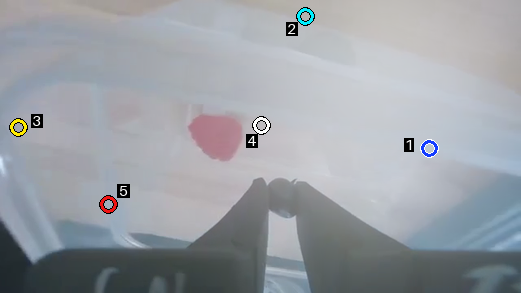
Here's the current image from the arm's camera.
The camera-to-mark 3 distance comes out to one hundred fifty-nine millimetres.
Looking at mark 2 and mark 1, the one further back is mark 1.
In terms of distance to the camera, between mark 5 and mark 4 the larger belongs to mark 5.
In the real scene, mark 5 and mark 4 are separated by one hundred forty-eight millimetres, point to point.
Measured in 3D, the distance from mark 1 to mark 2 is one hundred nine millimetres.
